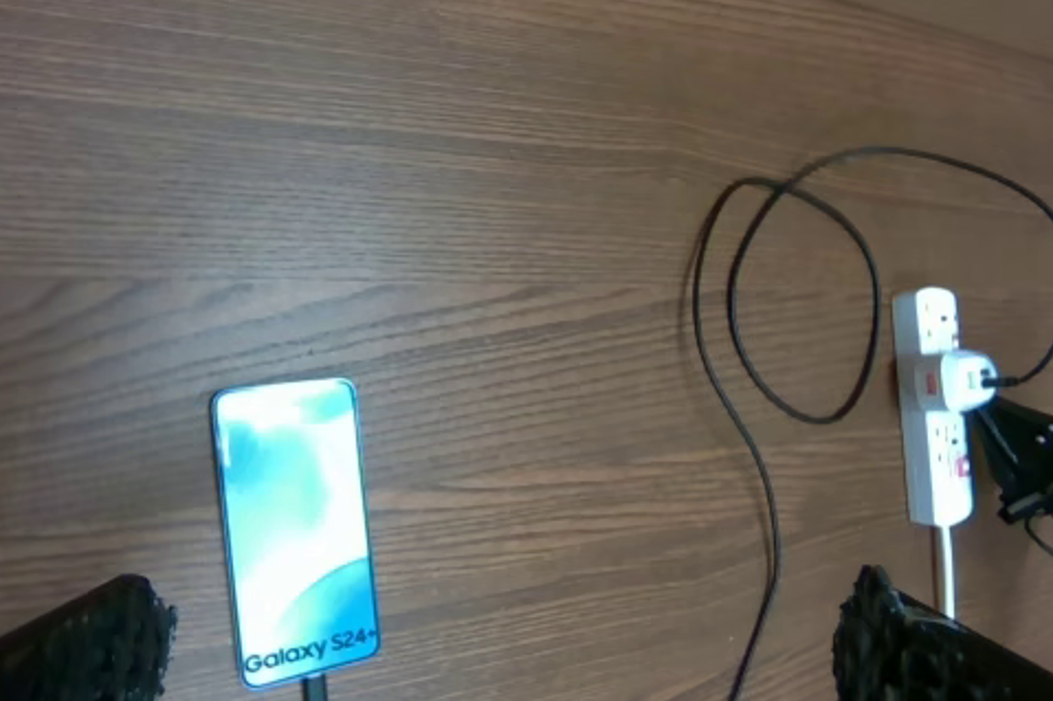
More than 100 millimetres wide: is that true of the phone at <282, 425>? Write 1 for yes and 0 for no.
0
